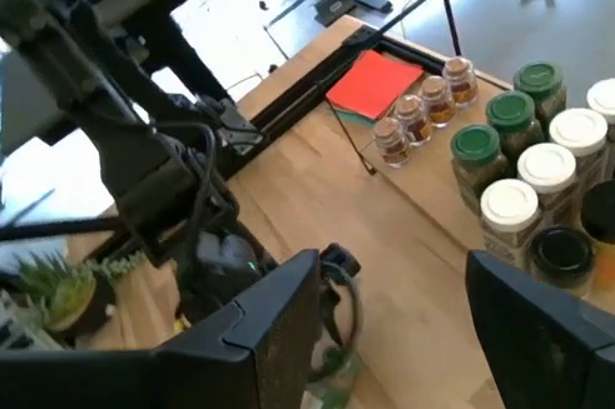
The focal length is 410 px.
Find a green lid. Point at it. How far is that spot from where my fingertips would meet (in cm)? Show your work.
Where the fingertips would meet: at (396, 265), depth ≈ 10.9 cm
Green lid: at (509, 108), depth ≈ 38.5 cm
Forward = object depth − fingertip depth = 38.5 − 10.9 = 27.6 cm
Right of the fingertips ≈ 13.4 cm
Down from the fingertips ≈ -10.3 cm
Distance = √(forward² + right² + down²) = √(27.6² + 13.4² + (-10.3)²) = 32.4 cm
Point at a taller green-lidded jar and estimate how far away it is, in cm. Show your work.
Location: (481, 165)
Edge pixels: (454, 175), (506, 160)
Span in the image = √((506 − 454)² + (175 − 160)²) = 54 px
True span ≈ 5.1 cm
Depth = focal length × true span / span in the image = 410 × 5.1 / 54 = 38.7 cm
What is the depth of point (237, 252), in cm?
31.7
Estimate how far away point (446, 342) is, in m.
0.436
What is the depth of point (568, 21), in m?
1.780
